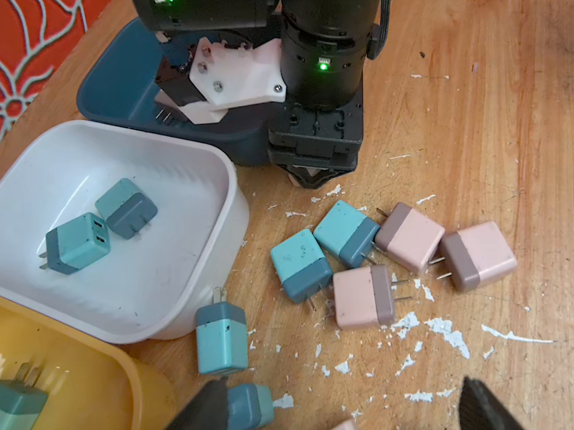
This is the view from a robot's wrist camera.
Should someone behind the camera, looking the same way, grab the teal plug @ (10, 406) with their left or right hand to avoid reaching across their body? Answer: Left
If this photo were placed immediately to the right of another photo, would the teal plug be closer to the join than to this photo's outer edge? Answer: Yes
